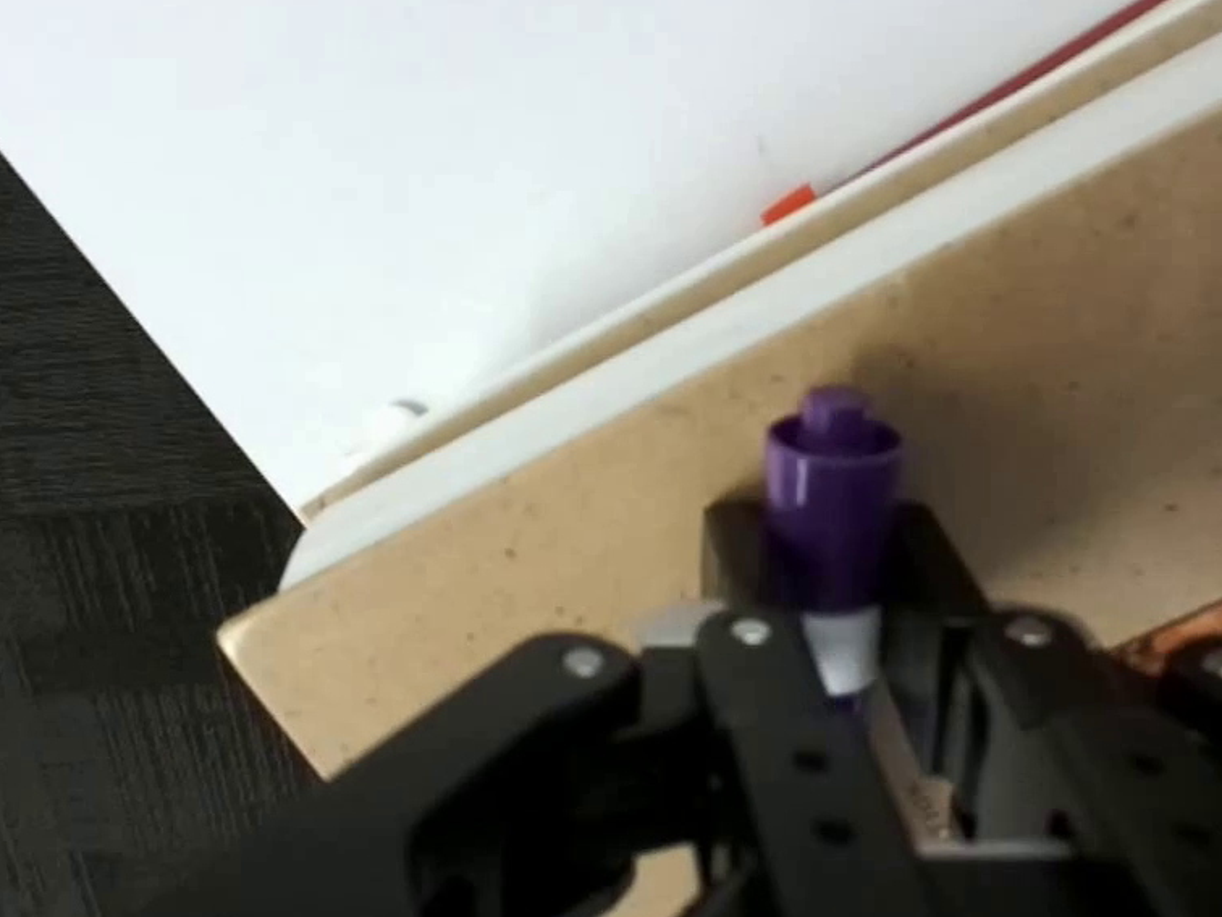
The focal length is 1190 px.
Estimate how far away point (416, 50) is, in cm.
23.9
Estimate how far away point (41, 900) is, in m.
1.10
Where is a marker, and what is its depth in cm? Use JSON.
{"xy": [836, 448], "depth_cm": 15.6}
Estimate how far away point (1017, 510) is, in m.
0.17
